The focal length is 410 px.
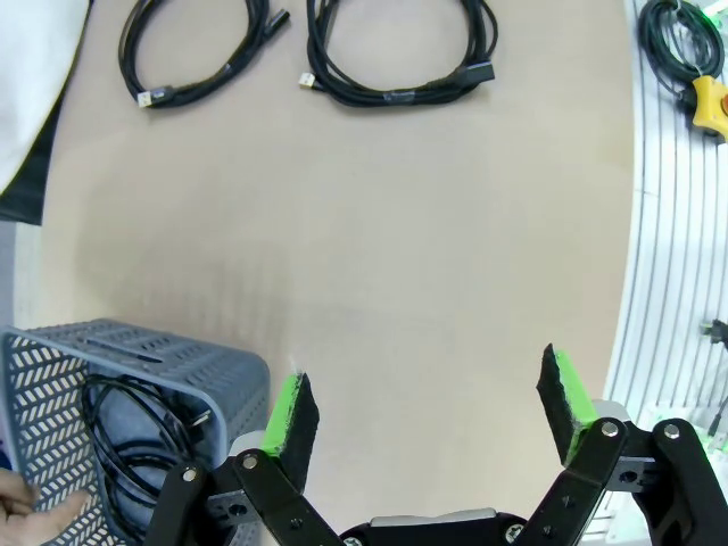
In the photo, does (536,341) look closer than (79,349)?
No

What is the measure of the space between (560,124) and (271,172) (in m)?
0.256

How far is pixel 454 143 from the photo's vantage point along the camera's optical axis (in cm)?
32.6

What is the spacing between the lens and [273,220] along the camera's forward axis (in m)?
0.340

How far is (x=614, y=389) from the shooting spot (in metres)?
0.474

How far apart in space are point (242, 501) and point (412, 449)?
0.282 metres

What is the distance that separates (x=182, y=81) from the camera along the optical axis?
0.335m

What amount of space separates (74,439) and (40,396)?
0.245 ft

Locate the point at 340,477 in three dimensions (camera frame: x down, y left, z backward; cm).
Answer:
(18.3, 2.3, -35.2)

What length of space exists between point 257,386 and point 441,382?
15.3 centimetres

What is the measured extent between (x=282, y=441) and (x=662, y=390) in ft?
1.926

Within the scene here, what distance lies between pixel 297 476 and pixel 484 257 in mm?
261

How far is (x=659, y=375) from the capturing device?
1.536 ft

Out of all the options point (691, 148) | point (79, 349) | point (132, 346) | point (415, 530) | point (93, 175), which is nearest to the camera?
point (415, 530)

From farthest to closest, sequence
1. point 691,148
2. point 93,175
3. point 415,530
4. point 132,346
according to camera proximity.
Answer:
1. point 691,148
2. point 93,175
3. point 132,346
4. point 415,530

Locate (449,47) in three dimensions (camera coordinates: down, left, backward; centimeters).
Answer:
(-20.5, -7.5, -32.0)

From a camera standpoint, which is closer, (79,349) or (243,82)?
(79,349)

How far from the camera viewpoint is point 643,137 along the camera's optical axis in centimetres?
44.4

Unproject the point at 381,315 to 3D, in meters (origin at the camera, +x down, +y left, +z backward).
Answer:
(0.030, -0.013, -0.340)

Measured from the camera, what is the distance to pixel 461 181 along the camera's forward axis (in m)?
0.328

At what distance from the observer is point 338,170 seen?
0.334 m

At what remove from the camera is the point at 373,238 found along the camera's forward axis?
13.22 inches
